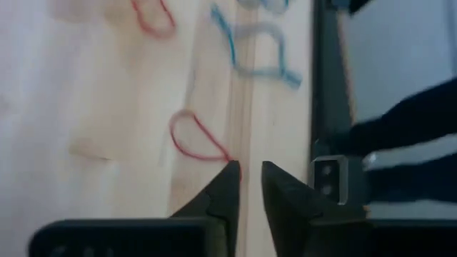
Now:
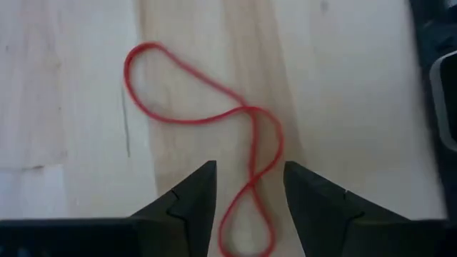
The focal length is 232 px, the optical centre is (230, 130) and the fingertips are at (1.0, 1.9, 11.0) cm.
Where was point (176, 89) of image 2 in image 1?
[194, 138]
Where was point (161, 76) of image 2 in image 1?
[188, 129]
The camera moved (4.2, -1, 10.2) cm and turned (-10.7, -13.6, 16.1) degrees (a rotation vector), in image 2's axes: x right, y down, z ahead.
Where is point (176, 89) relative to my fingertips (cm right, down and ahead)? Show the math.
Same point in image 1: (194, 138)
Lens distortion: small
Corrected for the turn = (194, 138) rotated by (10.7, 13.6, -16.1) degrees = (246, 97)
Shift in x = 246 - 176 = 70 px
Pixels from centre = 246 - 230 = 16 px
Depth = (focal length × move right - pixels from centre × move ahead) / shift = (232 × 4.2 - 16 × 10.2) / 70 = (974.4 - 163.2) / 70 = 811.2 / 70 = 11.6 cm
Right of the camera = (x - centre x) × depth / focal length = (176 - 230) × 11.6 / 232 = -2.7 cm
Down from the camera = (y - centre y) × depth / focal length = (89 - 130) × 11.6 / 232 = -2.0 cm
From the fingertips = (right, down, depth) - fingertips = (-2.7, -2.0, 11.6) - (1.0, 1.9, 11.0) = (-3.7, -3.9, 0.6) cm
Would the fingertips close on that exact spot? no
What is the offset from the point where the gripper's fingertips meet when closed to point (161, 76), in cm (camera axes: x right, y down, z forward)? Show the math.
Same point in image 1: (188, 129)
Lens distortion: small
Corrected for the turn = (188, 129) rotated by (10.7, 13.6, -16.1) degrees = (238, 90)
Shift in x = 238 - 161 = 77 px
Pixels from centre = 238 - 230 = 8 px
Depth = (focal length × move right - pixels from centre × move ahead) / shift = (232 × 4.2 - 8 × 10.2) / 77 = (974.4 - 81.6) / 77 = 892.8 / 77 = 11.6 cm
Right of the camera = (x - centre x) × depth / focal length = (161 - 230) × 11.6 / 232 = -3.4 cm
Down from the camera = (y - centre y) × depth / focal length = (76 - 130) × 11.6 / 232 = -2.7 cm
From the fingertips = (right, down, depth) - fingertips = (-3.4, -2.7, 11.6) - (1.0, 1.9, 11.0) = (-4.4, -4.6, 0.6) cm
Would the fingertips close on that exact spot? no
